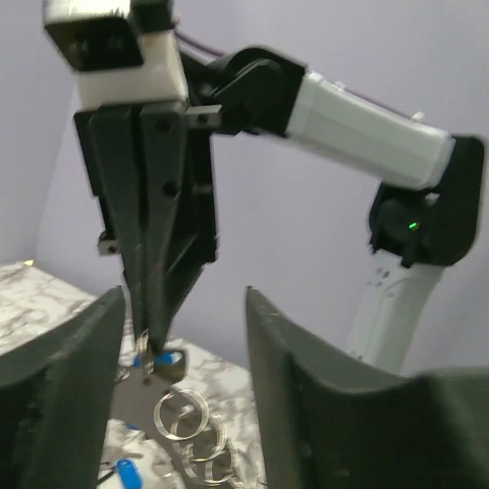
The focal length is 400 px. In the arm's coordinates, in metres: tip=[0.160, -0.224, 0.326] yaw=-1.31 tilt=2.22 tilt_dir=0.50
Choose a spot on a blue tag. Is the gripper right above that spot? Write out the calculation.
Blue tag: pixel (124, 468)
Spot straight below the gripper: below the picture
Offset right in the picture ≈ 0.003 m
Offset up in the picture ≈ 0.264 m
Picture right, in the arm's axes = (cos(yaw), sin(yaw)) = (cos(-1.31), sin(-1.31)) = (0.258, -0.966)
Picture up, in the arm's axes = (-sin(yaw), cos(yaw)) = (0.966, 0.258)
Move = offset right * picture right + offset up * picture up = 0.003 * (0.258, -0.966) + 0.264 * (0.966, 0.258) = (0.256, 0.065) m
Goal = tip + move = (0.160, -0.224) + (0.256, 0.065) = (0.416, -0.159) m
Distance to move = sqrt(0.256^2 + 0.065^2) = 0.264 m
Lined up (within 0.02 m)? 0.264 >= 0.02, so no
